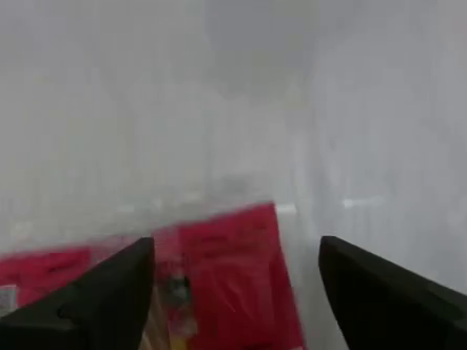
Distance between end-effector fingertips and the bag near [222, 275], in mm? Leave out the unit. 11
